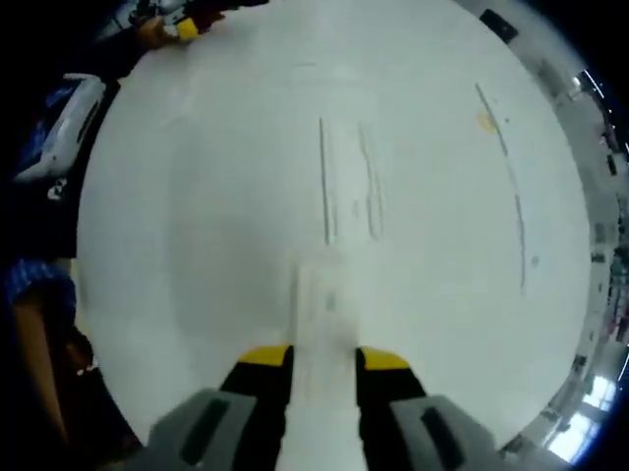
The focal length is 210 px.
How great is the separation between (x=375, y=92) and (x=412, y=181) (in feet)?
0.309

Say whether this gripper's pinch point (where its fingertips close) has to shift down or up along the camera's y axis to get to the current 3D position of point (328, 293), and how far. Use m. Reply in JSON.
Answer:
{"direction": "up", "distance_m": 0.029}

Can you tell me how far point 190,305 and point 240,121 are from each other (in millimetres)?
137

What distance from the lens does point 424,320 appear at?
13.8 cm

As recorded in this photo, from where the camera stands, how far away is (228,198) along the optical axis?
120 millimetres

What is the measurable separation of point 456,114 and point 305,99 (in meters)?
0.170

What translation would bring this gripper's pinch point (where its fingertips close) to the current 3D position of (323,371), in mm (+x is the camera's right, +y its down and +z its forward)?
(-9, 22, -11)

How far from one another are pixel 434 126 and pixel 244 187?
183 mm

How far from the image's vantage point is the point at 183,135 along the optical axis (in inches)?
4.85

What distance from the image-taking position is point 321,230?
130mm

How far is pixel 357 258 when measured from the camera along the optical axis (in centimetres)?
13.4

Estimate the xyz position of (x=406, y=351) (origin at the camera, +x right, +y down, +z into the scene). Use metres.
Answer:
(0.065, 0.077, 0.135)

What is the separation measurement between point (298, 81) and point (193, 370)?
0.250m

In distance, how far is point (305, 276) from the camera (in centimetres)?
12.5

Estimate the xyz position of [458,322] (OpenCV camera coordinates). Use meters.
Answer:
(0.117, 0.061, 0.140)

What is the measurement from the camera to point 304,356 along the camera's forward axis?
11.7 cm

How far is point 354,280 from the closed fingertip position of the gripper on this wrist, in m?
0.038

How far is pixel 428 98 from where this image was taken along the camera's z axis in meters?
0.154

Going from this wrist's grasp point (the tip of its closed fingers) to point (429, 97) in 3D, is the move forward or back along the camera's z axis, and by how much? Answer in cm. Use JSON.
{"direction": "forward", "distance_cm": 2.7}

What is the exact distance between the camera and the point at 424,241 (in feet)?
0.462

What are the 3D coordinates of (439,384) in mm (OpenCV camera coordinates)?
(107, 121, 135)

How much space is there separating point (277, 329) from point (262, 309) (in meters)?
0.015
